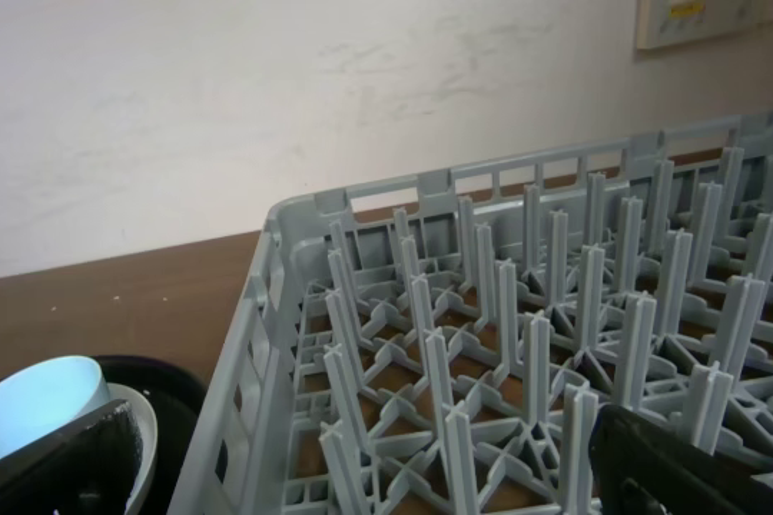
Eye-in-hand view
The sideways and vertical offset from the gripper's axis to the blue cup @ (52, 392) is 19.1 centimeters to the left and 12.5 centimeters down.
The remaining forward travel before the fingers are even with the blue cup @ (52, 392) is 15.2 centimeters.
